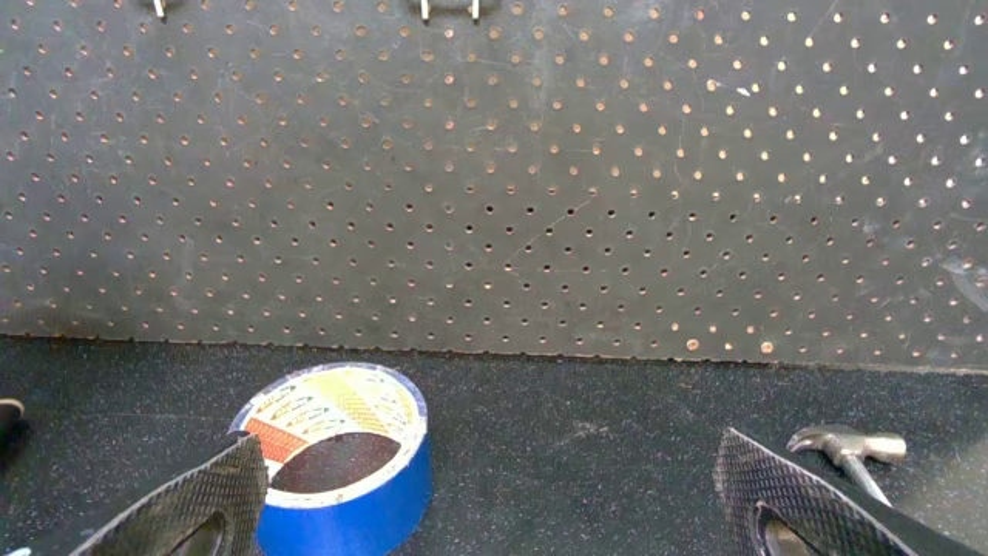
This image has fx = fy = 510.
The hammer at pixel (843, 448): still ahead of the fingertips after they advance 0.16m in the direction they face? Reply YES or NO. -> NO
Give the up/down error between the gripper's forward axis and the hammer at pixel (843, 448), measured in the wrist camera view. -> Down 0.131m
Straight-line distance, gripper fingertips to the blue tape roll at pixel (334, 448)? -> Approximately 0.216m
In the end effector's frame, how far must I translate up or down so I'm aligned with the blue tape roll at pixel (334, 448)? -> Down 0.144m
